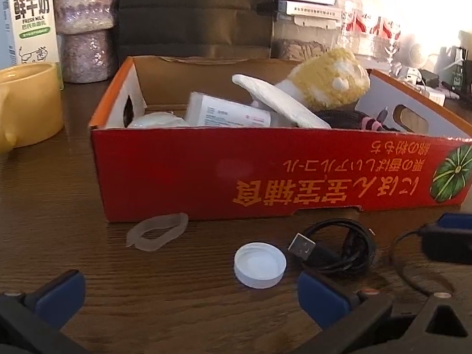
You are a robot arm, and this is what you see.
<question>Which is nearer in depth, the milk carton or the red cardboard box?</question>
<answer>red cardboard box</answer>
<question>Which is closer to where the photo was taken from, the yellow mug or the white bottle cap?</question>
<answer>white bottle cap</answer>
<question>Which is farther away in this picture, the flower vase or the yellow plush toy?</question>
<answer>flower vase</answer>
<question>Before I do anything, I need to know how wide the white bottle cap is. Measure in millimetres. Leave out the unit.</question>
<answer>30</answer>
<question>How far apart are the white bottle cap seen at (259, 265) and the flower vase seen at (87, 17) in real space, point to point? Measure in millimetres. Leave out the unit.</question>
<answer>481</answer>
